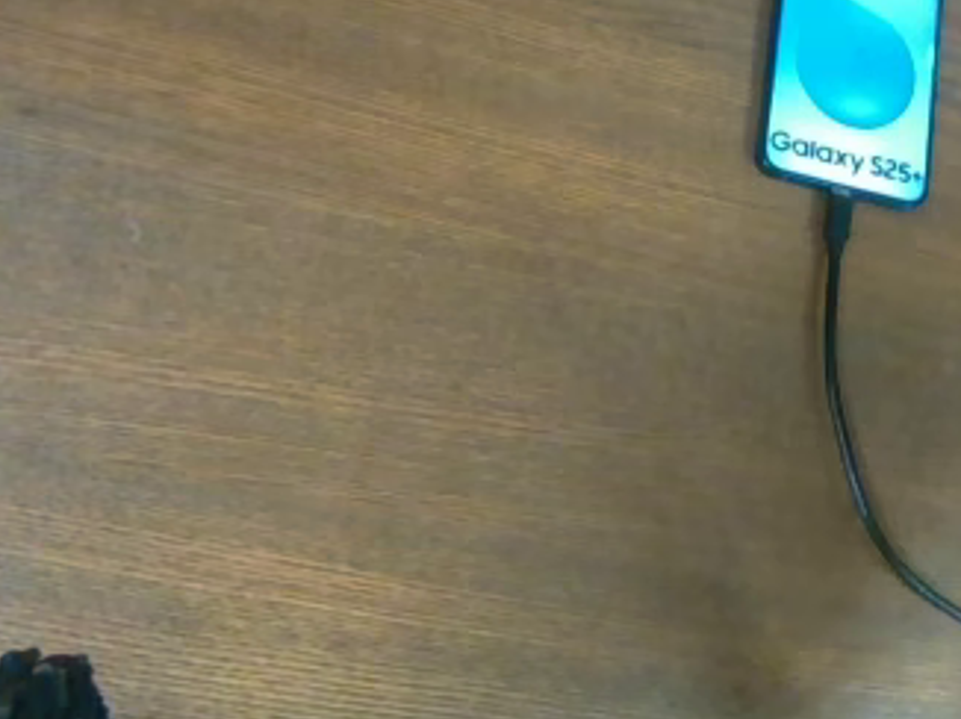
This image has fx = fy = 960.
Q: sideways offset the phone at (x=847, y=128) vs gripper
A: Should be 11.6 centimetres right.
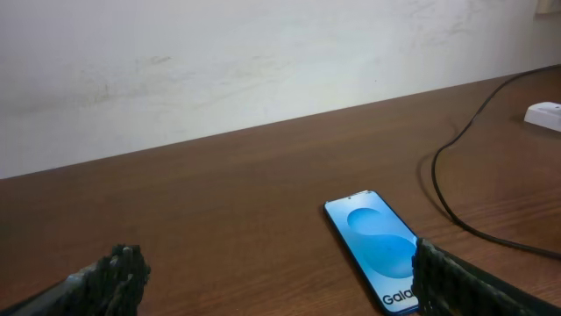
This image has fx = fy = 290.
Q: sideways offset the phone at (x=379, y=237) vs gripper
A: Should be 10.8 centimetres right.
